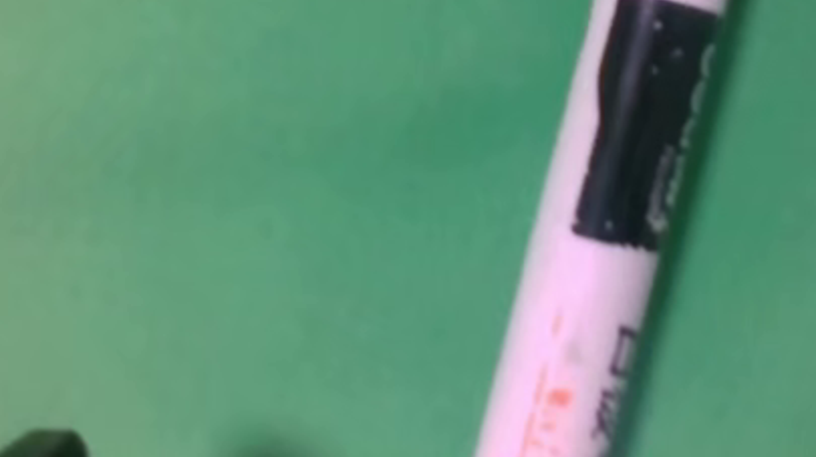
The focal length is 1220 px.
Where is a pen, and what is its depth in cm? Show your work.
Location: (625, 196)
Opposite edges: (557, 147), (680, 179)
Apparent span = √((680 − 557)² + (179 − 147)²) = 127 px
Actual span ≈ 1.5 cm
Distance = focal length × actual span / apparent span = 1220 × 1.5 / 127 = 14.4 cm
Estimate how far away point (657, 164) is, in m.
0.139
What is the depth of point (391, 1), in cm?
14.9
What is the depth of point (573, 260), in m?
0.141
